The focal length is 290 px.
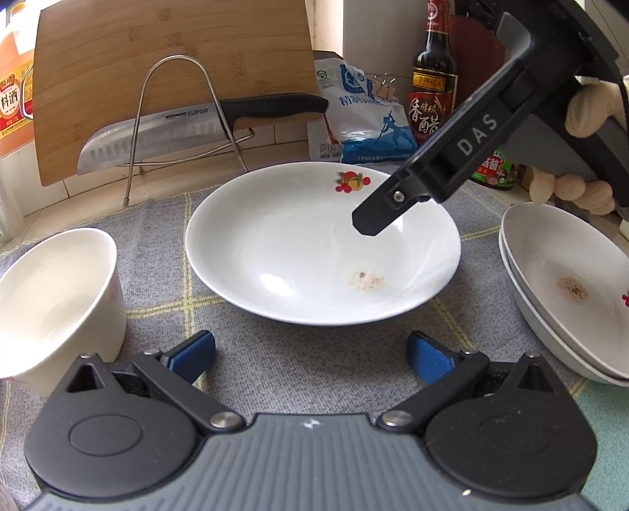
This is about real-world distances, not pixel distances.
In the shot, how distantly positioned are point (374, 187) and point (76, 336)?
240 mm

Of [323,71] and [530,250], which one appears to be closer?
[530,250]

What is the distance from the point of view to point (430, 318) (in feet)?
0.537

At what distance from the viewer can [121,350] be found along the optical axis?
141mm

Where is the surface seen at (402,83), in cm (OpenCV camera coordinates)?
(14.2, -28.2, 38.0)

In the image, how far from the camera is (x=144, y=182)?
0.319m

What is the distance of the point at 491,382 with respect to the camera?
79 millimetres

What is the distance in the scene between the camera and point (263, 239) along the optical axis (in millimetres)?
212

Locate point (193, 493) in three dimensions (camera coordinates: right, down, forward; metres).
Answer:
(-0.021, 0.040, 0.036)

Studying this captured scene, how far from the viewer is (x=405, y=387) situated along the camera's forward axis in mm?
131

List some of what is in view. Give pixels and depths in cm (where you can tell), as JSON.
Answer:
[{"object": "vinegar bottle", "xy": [432, 90], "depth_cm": 31.2}, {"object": "white bowl", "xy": [51, 298]}]

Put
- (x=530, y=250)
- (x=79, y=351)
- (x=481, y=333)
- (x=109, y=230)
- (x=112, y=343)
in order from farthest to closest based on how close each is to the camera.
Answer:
(x=109, y=230)
(x=530, y=250)
(x=481, y=333)
(x=112, y=343)
(x=79, y=351)

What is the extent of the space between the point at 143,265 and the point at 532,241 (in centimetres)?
32.2

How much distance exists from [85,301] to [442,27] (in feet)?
1.574

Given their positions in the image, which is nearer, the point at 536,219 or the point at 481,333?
the point at 481,333

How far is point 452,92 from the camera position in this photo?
1.019ft

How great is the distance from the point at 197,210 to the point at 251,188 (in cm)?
5.6

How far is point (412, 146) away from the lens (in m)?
0.339
